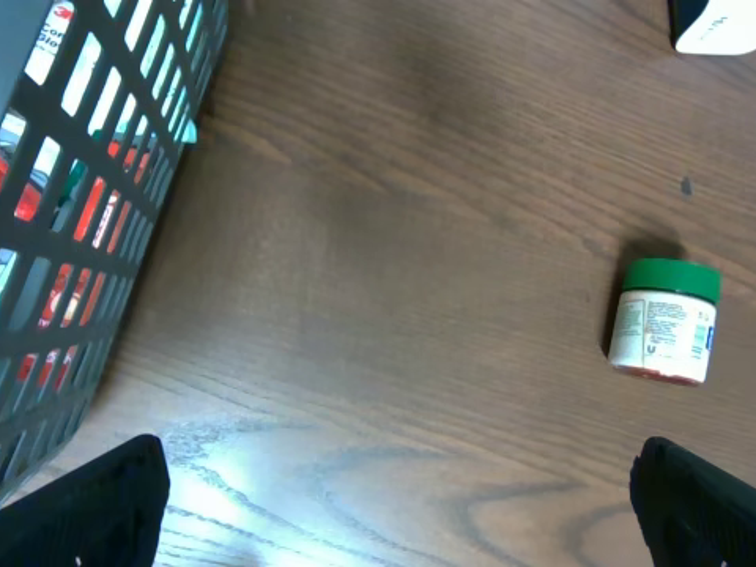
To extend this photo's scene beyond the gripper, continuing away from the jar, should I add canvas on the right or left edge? left
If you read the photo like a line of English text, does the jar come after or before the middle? after
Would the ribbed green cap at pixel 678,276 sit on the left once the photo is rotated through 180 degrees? yes
